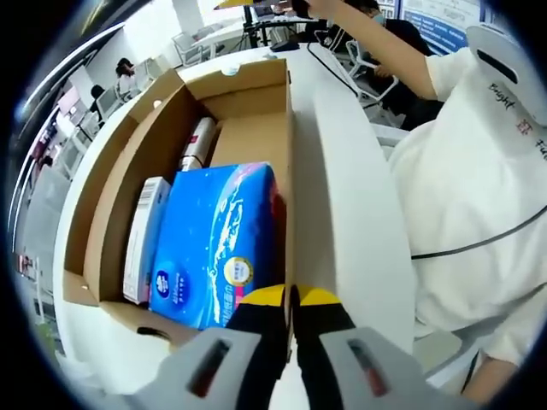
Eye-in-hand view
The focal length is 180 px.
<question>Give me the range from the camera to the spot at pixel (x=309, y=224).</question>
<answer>7.1 in.</answer>
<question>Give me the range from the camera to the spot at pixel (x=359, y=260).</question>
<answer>6.3 in.</answer>
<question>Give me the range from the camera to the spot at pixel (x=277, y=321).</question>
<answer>2.7 in.</answer>
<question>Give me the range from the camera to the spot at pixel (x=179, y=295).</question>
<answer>4.3 in.</answer>
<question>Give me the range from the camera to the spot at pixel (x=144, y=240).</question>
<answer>4.9 in.</answer>
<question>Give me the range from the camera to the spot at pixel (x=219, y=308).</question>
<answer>4.2 in.</answer>
